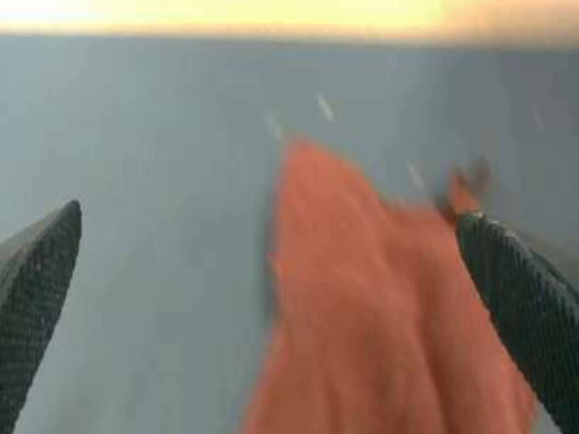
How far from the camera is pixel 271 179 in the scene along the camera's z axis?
0.291 meters

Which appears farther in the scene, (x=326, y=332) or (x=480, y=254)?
(x=326, y=332)

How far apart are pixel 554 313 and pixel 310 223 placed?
0.151m

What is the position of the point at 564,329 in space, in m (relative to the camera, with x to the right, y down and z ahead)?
(0.051, 0.016, 0.096)

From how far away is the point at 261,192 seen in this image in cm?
28.5

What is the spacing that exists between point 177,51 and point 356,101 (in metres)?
0.159

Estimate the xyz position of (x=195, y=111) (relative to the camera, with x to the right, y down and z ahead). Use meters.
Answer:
(-0.071, -0.059, 0.338)

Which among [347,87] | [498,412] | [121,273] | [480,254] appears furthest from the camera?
[347,87]

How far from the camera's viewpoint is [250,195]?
28.4 cm

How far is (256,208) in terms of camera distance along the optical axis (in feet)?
0.910

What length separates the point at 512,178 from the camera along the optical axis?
28.8cm

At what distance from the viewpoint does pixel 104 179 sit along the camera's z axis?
0.297m

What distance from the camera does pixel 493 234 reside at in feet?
0.387

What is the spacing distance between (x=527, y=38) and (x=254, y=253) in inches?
10.15

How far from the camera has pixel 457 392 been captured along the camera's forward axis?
18.9 centimetres

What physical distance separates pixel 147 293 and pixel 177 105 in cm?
13.8

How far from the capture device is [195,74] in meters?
0.367

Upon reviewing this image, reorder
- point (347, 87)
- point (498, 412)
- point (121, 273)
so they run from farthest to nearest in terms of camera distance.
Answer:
point (347, 87) → point (121, 273) → point (498, 412)

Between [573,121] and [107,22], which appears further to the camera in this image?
[107,22]

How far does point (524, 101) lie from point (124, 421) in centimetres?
29.1

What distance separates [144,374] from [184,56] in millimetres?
231

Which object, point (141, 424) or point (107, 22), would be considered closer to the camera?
point (141, 424)

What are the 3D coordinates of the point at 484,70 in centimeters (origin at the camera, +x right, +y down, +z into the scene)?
(13.8, -7.9, 35.3)
